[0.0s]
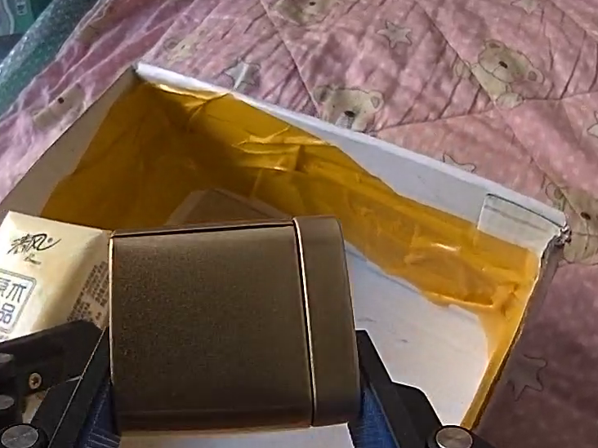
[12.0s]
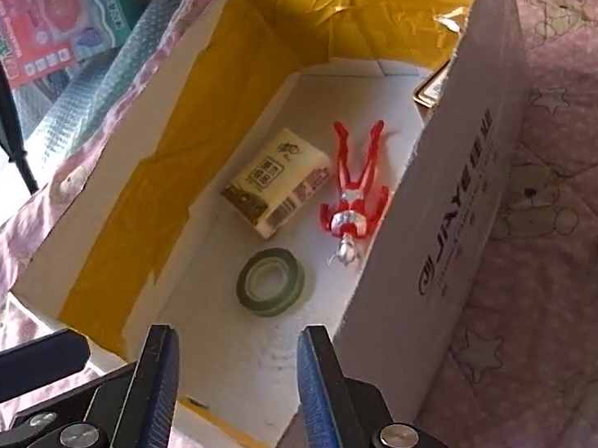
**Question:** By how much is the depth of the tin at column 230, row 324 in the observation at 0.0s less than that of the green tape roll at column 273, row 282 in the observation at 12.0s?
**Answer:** 9.4 inches

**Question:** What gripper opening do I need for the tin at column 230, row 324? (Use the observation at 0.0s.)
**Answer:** Roughly 2.0 inches

